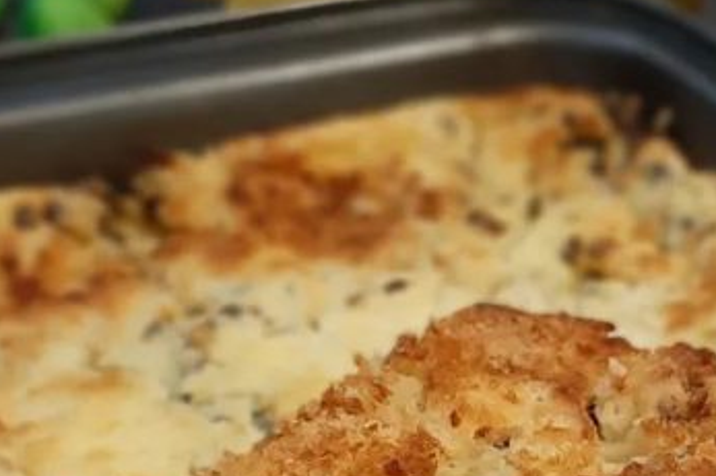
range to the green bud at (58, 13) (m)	0.50
